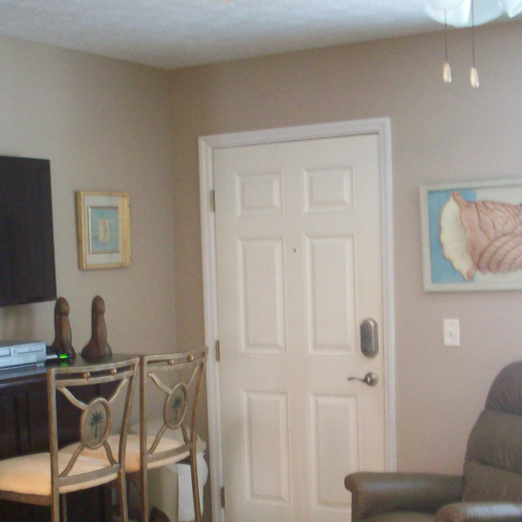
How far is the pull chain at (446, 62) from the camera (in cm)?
255.0
